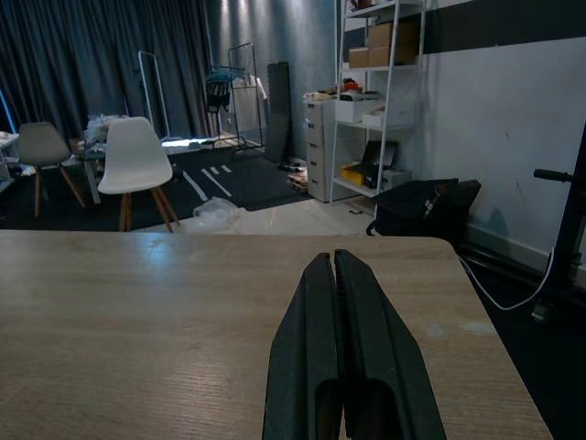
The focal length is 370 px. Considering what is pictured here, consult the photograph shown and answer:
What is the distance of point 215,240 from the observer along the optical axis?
1.646 ft

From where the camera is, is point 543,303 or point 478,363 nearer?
point 478,363

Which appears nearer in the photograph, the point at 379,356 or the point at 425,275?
the point at 379,356

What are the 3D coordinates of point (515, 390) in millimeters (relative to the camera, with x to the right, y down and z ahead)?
(155, 124, 264)

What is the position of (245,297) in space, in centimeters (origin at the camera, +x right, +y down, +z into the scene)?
(-5.1, 8.4, 38.1)

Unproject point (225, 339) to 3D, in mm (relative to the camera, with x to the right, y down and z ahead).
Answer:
(-61, 108, 323)

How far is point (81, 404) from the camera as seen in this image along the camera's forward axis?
268mm

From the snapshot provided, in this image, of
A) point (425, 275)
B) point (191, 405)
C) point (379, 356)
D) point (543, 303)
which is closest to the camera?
point (379, 356)

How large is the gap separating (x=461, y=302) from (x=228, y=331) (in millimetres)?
223

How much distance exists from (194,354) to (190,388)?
0.035 m

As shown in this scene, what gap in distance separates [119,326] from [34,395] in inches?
3.18

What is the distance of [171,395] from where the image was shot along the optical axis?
0.272 m

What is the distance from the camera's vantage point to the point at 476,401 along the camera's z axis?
25.7cm

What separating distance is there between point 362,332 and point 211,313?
0.309 m

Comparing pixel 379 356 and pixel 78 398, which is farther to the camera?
pixel 78 398

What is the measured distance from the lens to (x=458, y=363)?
0.953 feet

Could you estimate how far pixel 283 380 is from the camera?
66 millimetres

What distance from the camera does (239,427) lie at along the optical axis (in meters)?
0.244

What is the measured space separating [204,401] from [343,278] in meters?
0.224

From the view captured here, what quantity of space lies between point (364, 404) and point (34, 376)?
32.9 cm

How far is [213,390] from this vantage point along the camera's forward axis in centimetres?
27.3

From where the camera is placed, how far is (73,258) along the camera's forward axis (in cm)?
47.4

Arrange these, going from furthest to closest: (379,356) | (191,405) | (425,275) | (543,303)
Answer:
1. (543,303)
2. (425,275)
3. (191,405)
4. (379,356)
